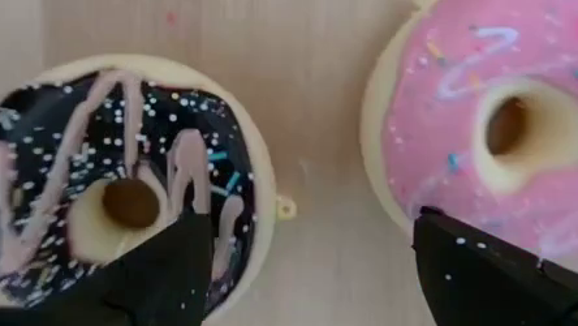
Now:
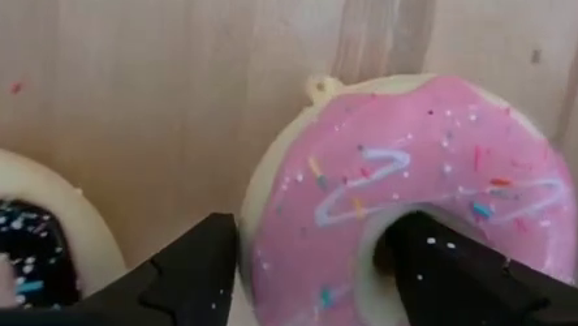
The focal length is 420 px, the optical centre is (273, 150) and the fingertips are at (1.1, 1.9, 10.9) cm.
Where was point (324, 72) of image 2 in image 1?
out of view
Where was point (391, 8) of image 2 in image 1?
out of view
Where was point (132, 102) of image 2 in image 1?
[264, 23]
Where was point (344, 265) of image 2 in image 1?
[466, 132]
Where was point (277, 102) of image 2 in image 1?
[386, 13]
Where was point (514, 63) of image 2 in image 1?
out of view
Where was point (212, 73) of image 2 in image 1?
out of view
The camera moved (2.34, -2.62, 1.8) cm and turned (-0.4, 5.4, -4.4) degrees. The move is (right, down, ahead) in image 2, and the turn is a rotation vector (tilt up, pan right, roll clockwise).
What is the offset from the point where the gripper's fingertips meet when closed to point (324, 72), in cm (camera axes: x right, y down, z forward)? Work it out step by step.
In image 1: out of view, so can't triangulate
Depth by eye ≈ 10.7 cm
Right of the camera = (x - centre x) × depth / focal length = (324 - 273) × 10.7 / 420 = 1.3 cm
Down from the camera = (y - centre y) × depth / focal length = (72 - 150) × 10.7 / 420 = -2.0 cm
From the fingertips = (right, down, depth) - fingertips = (1.3, -2.0, 10.7) - (1.1, 1.9, 10.9) = (0.2, -3.9, -0.2) cm
Is that point where the fingertips would close? no
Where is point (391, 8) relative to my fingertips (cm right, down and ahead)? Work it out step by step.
In image 1: out of view, so can't triangulate
Depth by eye ≈ 10.7 cm
Right of the camera = (x - centre x) × depth / focal length = (391 - 273) × 10.7 / 420 = 3.0 cm
Down from the camera = (y - centre y) × depth / focal length = (8 - 150) × 10.7 / 420 = -3.6 cm
From the fingertips = (right, down, depth) - fingertips = (3.0, -3.6, 10.7) - (1.1, 1.9, 10.9) = (1.9, -5.5, -0.2) cm
Is that point where the fingertips would close? no
